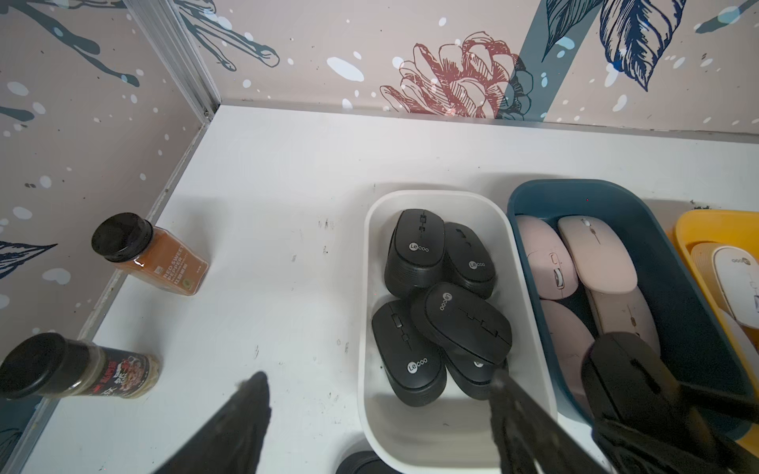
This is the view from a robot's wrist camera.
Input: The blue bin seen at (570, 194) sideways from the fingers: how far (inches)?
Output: Right: 9.6 inches.
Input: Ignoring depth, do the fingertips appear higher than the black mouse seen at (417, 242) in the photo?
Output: No.
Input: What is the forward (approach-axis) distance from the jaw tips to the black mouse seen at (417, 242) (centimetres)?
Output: About 18.5 centimetres.
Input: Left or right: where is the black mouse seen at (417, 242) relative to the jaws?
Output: Right.
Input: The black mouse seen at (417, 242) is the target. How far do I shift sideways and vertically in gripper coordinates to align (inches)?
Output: Right: 1.7 inches, down: 1.9 inches.
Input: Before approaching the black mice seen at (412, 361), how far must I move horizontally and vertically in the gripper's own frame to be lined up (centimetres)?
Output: Right: 3.4 centimetres, down: 13.4 centimetres.
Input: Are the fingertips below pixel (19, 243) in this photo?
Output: Yes.
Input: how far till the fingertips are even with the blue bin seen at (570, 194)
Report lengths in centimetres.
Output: About 25.8 centimetres.
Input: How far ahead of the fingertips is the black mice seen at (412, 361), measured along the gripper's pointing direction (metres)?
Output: About 0.116 metres.
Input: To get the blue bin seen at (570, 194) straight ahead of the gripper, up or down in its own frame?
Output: Down.
